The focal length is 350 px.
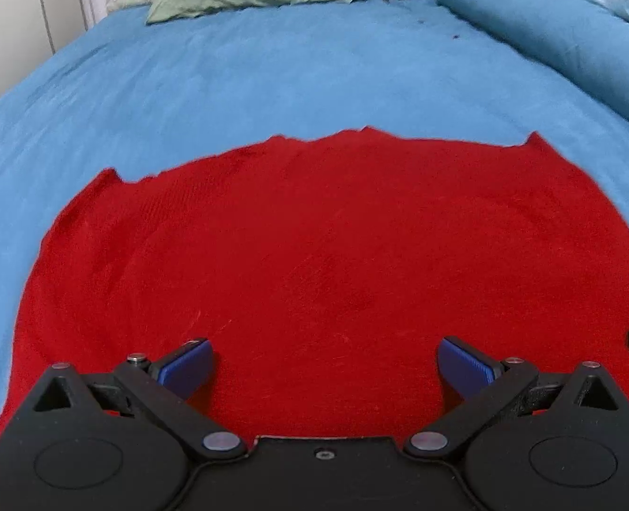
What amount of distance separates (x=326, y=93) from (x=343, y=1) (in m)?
0.664

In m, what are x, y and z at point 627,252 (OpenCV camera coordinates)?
(0.228, -0.004, 0.180)

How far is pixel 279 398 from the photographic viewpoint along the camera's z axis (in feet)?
0.449

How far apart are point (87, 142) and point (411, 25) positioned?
0.635m

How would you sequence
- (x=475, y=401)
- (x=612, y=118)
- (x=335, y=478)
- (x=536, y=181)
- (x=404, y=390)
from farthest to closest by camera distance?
(x=612, y=118)
(x=536, y=181)
(x=404, y=390)
(x=475, y=401)
(x=335, y=478)

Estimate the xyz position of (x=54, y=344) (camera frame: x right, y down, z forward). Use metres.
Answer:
(-0.144, 0.048, 0.150)

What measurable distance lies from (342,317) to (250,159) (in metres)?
0.147

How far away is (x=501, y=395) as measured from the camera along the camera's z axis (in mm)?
73

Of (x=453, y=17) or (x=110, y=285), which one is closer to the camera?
(x=110, y=285)

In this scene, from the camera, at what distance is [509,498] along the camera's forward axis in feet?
0.130

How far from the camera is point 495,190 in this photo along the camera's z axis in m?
0.224

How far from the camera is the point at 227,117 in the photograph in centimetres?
31.3

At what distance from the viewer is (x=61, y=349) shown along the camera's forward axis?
14.9 centimetres

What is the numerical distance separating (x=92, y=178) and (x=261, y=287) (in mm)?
203

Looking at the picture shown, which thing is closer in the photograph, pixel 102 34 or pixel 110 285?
pixel 110 285

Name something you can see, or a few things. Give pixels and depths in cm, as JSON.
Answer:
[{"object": "blue bed sheet", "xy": [281, 74], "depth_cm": 38.7}, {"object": "rolled blue duvet", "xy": [565, 37], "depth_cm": 38.4}, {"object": "red garment", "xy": [329, 254], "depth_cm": 18.8}]

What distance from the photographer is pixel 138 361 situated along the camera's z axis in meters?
0.096

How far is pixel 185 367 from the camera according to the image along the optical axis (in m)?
0.113
